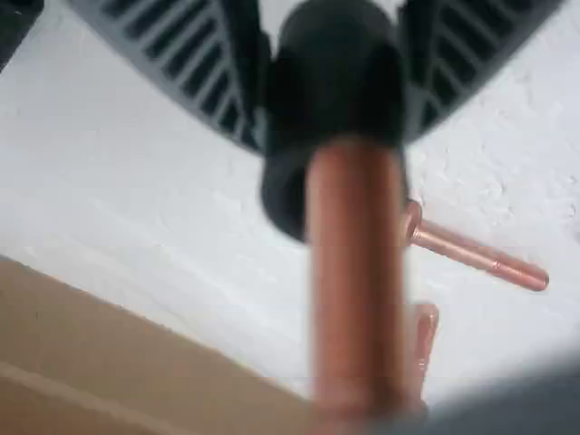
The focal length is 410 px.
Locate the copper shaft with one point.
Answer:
[354, 272]

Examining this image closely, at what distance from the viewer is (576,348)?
237 mm

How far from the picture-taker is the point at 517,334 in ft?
0.782

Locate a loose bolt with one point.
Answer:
[476, 259]

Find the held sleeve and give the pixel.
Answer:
(332, 90)

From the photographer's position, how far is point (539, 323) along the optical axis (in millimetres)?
238
